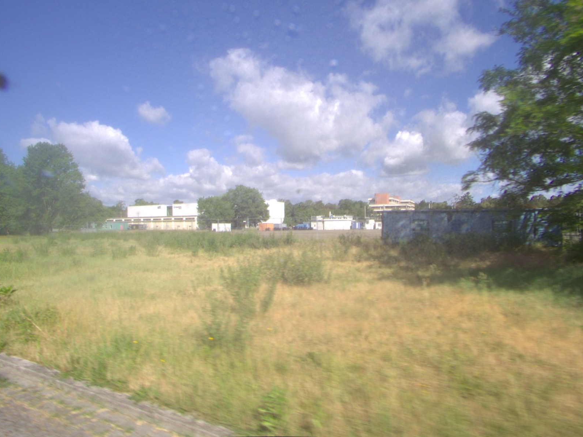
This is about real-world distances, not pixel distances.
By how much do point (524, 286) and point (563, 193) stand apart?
23.4 ft

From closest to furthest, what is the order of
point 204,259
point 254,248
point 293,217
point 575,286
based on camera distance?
point 575,286 < point 204,259 < point 254,248 < point 293,217

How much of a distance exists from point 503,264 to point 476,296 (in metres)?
3.54

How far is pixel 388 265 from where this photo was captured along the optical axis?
1137cm

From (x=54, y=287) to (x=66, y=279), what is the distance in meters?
0.84

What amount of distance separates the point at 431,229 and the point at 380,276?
24.8 ft

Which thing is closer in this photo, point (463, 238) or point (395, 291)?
point (395, 291)

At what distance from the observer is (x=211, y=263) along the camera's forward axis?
13.6m

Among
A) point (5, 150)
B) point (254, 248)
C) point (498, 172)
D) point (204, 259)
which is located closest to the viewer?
point (498, 172)

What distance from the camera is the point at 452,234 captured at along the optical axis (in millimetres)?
14517

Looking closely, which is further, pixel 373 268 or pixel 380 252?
pixel 380 252

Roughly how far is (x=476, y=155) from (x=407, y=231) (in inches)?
238

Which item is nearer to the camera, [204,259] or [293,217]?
[204,259]

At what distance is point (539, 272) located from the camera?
8.01 meters

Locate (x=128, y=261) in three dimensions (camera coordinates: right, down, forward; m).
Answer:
(-6.19, 1.56, 13.16)

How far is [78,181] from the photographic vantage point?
42809 mm

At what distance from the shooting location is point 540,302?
6.19 meters

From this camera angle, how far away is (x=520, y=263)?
9674 mm

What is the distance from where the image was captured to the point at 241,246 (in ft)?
59.6

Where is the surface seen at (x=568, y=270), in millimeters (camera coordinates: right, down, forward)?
(5824, 1058, 7918)

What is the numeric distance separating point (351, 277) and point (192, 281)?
4.05 m

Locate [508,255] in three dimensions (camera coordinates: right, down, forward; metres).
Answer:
(6.40, 1.06, 11.01)

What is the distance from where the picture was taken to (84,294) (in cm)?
708
